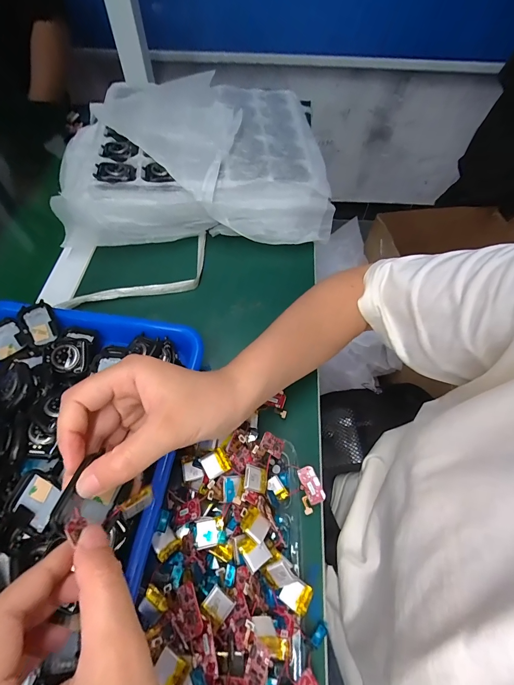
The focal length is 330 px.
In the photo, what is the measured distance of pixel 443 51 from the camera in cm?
68.1

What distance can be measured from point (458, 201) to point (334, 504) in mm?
788

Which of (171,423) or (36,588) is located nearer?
(36,588)

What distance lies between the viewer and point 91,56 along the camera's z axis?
821 millimetres

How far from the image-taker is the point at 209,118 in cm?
43.2

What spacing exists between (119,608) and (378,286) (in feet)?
0.977

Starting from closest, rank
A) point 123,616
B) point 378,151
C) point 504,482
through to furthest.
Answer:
point 123,616
point 504,482
point 378,151

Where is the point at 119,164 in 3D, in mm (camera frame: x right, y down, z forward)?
(-169, -220, 401)

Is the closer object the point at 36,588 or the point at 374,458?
the point at 36,588

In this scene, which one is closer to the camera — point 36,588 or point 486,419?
point 36,588

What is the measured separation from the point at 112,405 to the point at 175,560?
0.462 ft

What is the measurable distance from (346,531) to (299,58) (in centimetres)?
94.2

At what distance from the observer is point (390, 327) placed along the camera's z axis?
1.020 feet

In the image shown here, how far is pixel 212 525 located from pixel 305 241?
0.339m

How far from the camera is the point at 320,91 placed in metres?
0.830

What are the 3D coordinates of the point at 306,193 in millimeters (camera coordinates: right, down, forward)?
(63, -188, 409)

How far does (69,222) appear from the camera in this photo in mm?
397

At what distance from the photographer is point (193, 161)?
1.314ft

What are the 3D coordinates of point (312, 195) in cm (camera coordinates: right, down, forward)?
(7.0, -18.6, 41.1)

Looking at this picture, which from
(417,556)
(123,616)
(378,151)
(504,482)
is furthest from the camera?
(378,151)

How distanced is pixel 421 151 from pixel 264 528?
1.075 m

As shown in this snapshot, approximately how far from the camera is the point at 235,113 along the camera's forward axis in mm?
428

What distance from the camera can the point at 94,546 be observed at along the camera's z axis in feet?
0.499
